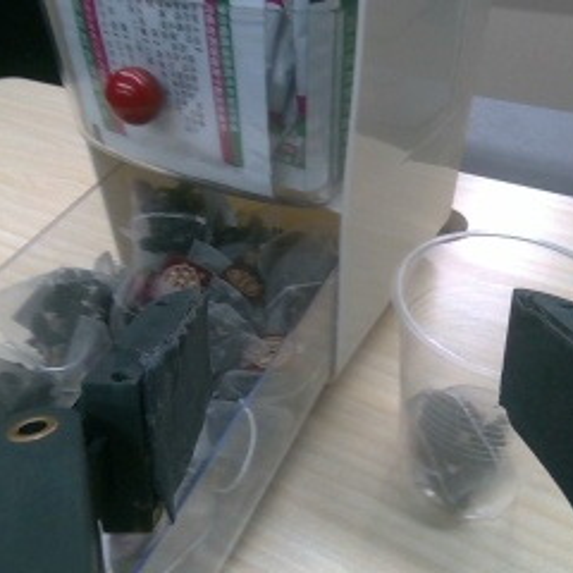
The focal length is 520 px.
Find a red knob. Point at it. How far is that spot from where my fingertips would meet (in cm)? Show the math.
Where the fingertips would meet: pixel (350, 316), depth ≈ 11.2 cm
Red knob: pixel (137, 96), depth ≈ 15.6 cm
Forward = object depth − fingertip depth = 15.6 − 11.2 = 4.4 cm
Right of the fingertips ≈ -6.1 cm
Down from the fingertips ≈ -6.4 cm
Distance = √(forward² + right² + down²) = √(4.4² + (-6.1)² + (-6.4)²) = 9.9 cm
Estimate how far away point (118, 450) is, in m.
0.070
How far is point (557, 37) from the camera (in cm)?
123.4
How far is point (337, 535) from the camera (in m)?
0.192
